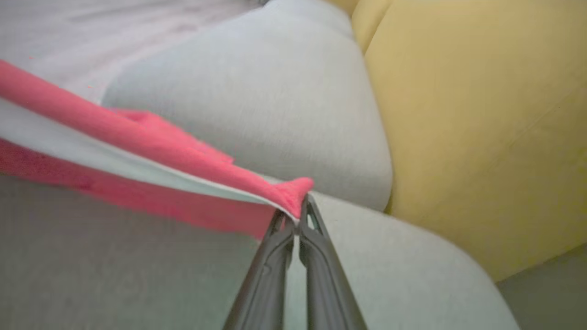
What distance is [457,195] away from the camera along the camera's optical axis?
367mm

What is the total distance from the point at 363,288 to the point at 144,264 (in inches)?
6.80

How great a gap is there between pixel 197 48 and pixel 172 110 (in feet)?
0.648

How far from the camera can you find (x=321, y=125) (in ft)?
1.333

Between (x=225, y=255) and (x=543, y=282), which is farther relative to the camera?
(x=543, y=282)

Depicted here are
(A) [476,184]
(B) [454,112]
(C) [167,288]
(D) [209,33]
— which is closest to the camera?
(C) [167,288]

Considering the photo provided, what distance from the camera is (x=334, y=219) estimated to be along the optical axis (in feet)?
0.795

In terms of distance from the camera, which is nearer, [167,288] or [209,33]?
[167,288]

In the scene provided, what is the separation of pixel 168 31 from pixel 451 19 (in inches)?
58.46

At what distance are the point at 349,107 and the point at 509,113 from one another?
0.872ft

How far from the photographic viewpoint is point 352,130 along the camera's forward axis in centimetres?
43.7

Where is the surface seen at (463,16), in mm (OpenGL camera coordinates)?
(363, 358, -463)

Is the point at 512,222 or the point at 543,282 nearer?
the point at 512,222

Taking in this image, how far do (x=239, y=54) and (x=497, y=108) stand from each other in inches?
18.53

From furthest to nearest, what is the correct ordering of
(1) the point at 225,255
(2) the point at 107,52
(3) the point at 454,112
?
(2) the point at 107,52, (3) the point at 454,112, (1) the point at 225,255

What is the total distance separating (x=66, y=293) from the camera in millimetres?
129

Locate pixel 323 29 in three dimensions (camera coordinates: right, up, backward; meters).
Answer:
(0.120, 0.618, -0.895)

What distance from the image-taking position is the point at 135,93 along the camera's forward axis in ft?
1.142

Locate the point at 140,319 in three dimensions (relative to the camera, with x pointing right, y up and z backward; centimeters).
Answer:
(-9.3, -8.2, -13.3)

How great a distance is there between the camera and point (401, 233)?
0.264m

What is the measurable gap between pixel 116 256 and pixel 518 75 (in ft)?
1.635

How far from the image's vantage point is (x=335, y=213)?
250 millimetres

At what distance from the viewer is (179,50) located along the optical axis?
1.426 feet
